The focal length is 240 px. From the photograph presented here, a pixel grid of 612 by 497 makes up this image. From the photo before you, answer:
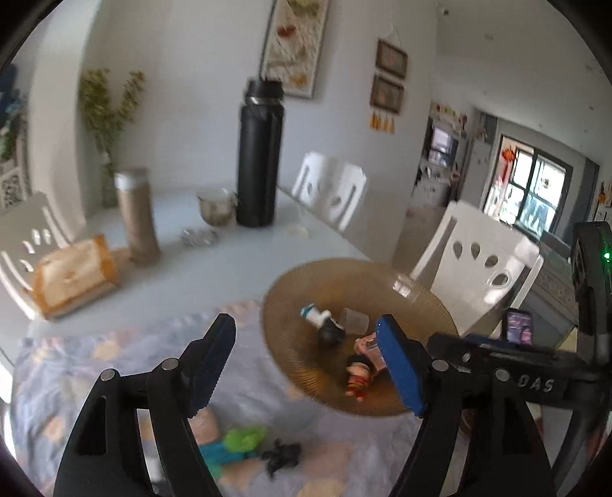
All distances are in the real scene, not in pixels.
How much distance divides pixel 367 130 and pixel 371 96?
0.205 metres

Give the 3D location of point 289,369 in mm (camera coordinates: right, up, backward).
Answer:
(-14, -123, -232)

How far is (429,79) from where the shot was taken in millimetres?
1115

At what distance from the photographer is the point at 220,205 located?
563 millimetres

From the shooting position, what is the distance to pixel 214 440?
17.4 centimetres

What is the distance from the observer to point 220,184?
3.038 feet

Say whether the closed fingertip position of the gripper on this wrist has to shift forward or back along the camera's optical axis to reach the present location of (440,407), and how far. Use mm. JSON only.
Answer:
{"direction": "back", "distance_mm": 82}

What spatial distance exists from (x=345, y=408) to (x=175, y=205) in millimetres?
772

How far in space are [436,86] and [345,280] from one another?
4446 mm

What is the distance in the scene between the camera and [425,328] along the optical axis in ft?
1.017

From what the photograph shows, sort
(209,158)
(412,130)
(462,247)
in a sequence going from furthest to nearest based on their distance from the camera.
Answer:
(412,130)
(209,158)
(462,247)

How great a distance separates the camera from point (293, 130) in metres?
0.975

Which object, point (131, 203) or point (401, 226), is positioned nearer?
point (131, 203)

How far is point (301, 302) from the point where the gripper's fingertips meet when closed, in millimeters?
217

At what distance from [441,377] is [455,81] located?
5.277m

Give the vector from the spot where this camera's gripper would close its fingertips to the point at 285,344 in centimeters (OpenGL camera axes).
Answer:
(-2.2, -7.8, -15.2)

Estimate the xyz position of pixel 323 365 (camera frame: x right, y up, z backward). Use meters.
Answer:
(0.027, -0.147, -0.289)

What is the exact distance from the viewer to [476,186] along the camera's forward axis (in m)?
3.968

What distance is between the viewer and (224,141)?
0.849 m

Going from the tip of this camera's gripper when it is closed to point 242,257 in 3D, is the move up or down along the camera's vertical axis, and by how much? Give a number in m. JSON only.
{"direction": "up", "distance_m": 0.030}

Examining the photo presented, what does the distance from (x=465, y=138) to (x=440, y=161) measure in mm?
1153

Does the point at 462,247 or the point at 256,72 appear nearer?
the point at 462,247

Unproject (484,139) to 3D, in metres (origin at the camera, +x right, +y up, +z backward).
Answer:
(3.982, 2.546, -3.537)

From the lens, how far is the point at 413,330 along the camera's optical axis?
32.4 cm

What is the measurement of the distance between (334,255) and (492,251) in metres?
0.482

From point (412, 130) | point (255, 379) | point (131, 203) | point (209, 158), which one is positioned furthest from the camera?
point (412, 130)

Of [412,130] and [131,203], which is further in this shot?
[412,130]
